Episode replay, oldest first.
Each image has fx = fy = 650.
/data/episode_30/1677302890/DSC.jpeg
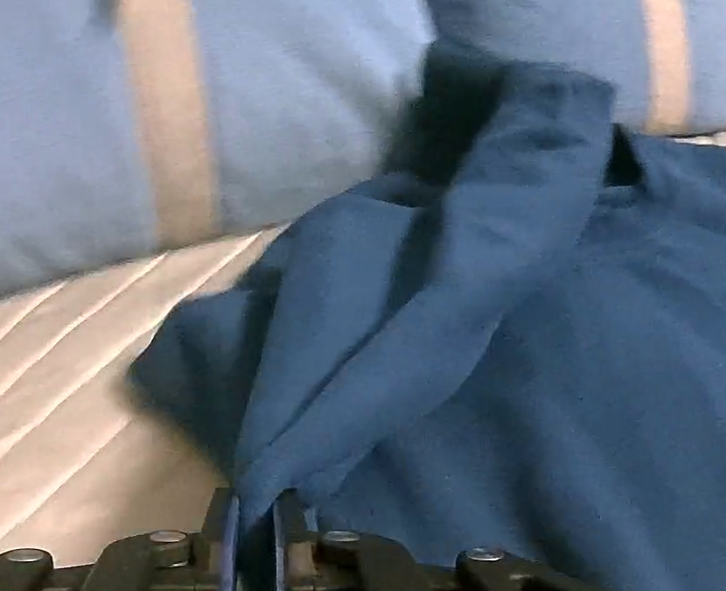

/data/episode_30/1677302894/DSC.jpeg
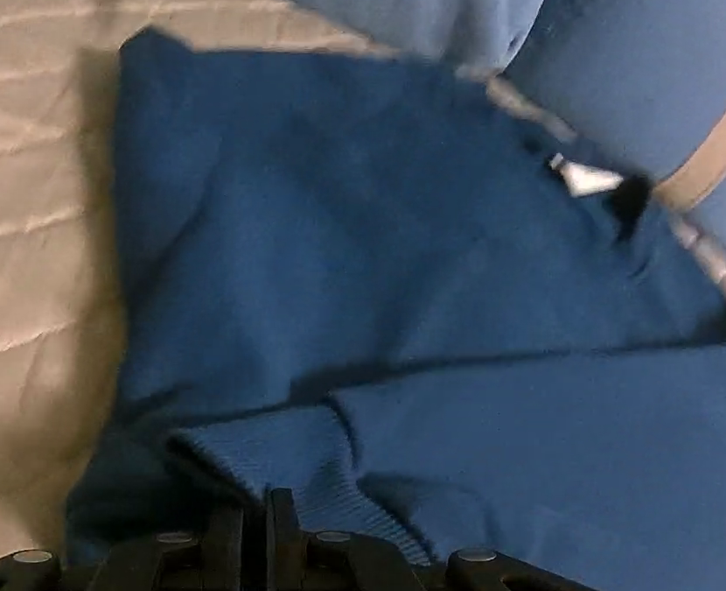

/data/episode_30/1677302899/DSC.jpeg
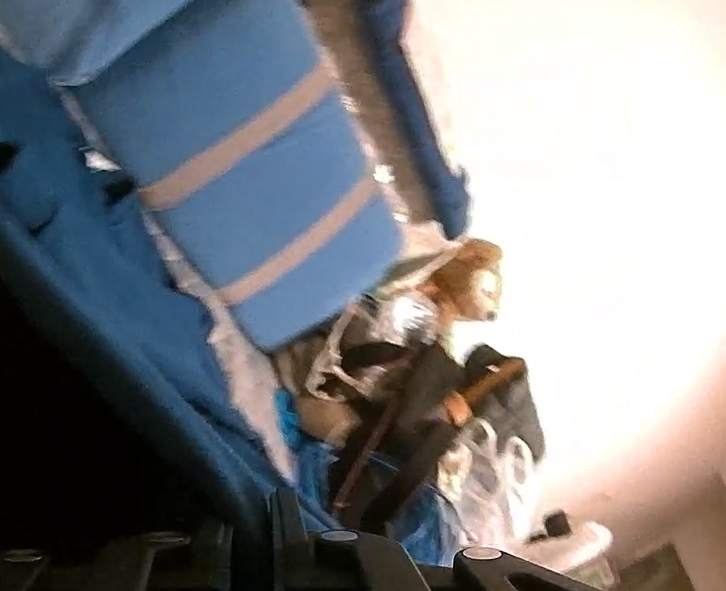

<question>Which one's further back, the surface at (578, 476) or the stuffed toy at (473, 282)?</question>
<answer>surface at (578, 476)</answer>
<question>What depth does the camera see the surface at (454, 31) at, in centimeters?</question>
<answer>123.4</answer>
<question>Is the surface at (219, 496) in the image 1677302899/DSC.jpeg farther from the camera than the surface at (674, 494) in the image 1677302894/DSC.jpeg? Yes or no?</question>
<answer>no</answer>
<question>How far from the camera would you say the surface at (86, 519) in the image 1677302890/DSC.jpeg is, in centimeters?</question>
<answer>24.0</answer>
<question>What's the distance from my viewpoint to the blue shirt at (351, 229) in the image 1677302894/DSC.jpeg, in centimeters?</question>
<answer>26.3</answer>
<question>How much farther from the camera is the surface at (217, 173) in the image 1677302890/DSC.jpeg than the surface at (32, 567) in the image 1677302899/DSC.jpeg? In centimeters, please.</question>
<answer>31.6</answer>
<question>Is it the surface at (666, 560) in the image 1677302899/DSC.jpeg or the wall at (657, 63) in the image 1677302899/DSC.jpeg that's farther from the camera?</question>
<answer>surface at (666, 560) in the image 1677302899/DSC.jpeg</answer>
